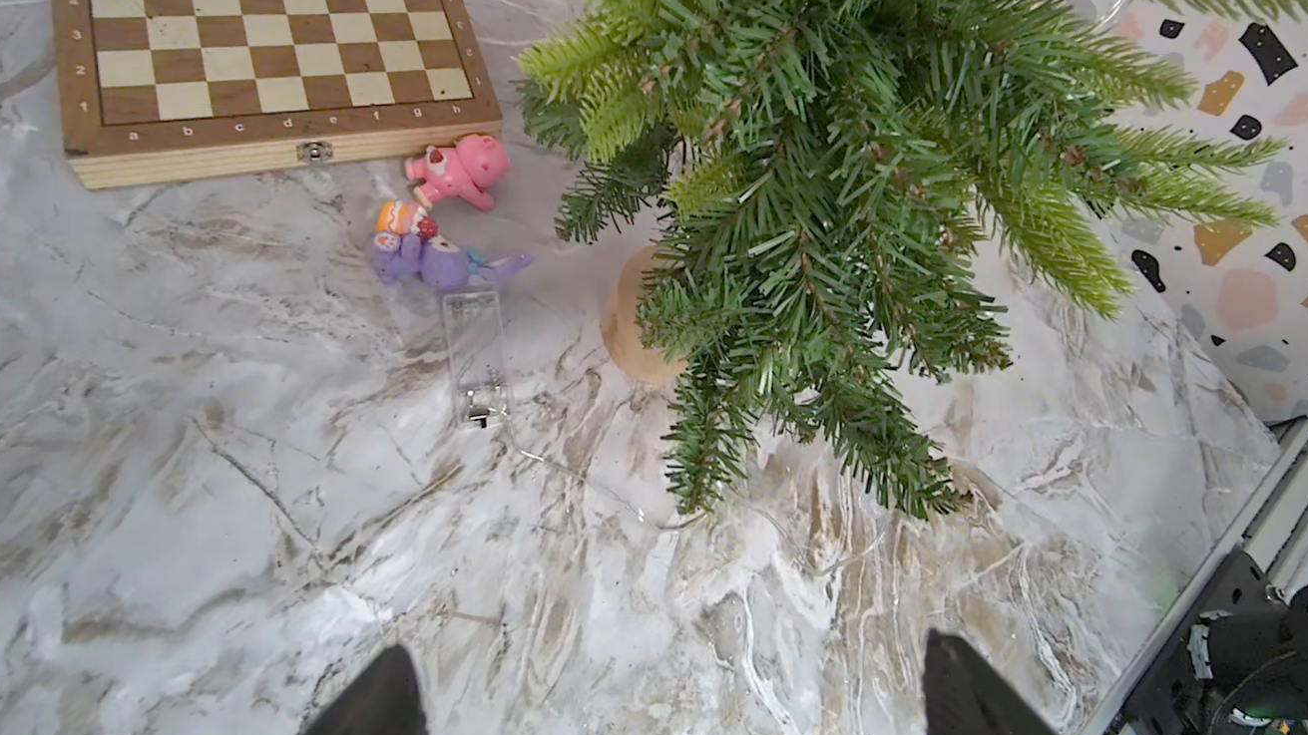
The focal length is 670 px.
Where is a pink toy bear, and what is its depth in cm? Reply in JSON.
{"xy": [454, 173], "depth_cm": 44.3}
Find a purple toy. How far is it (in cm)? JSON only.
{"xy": [407, 255], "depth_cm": 39.8}
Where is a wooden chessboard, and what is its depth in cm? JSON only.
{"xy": [208, 81], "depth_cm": 40.4}
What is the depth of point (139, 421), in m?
0.344
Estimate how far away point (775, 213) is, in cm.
25.8
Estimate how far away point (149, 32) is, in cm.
40.5
